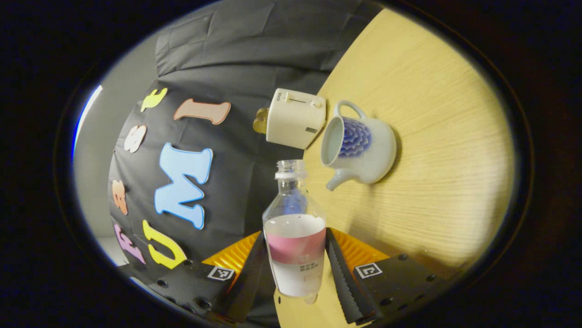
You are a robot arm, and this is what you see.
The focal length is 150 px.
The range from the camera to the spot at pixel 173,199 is 47.8 centimeters.
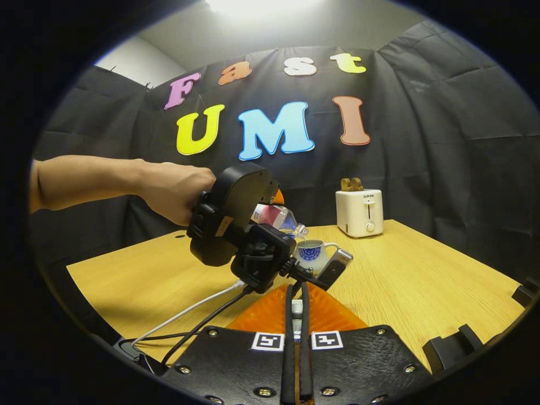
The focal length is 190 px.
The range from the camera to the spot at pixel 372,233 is 49.5 centimeters.
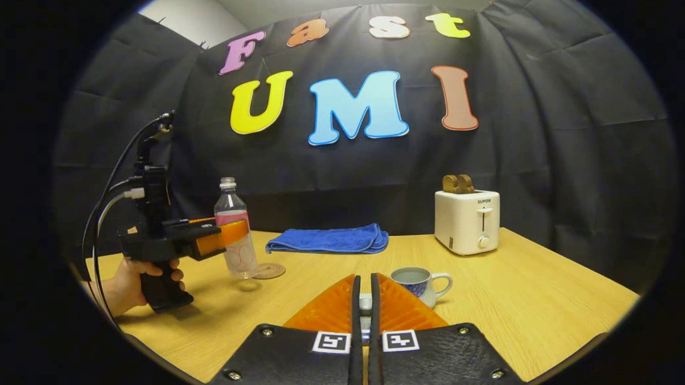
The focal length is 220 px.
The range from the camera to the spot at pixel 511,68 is 50.5 centimeters.
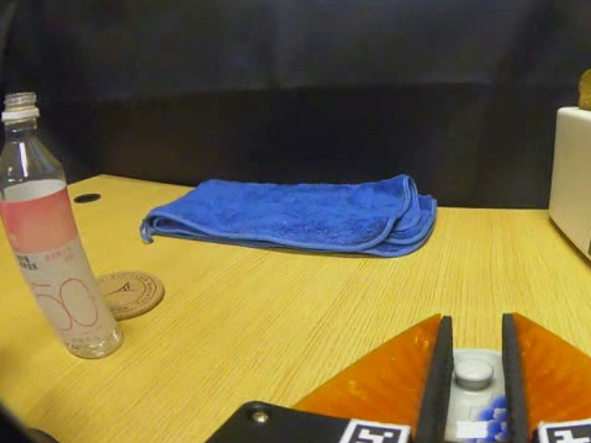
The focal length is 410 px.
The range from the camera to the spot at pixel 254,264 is 41.8 centimeters.
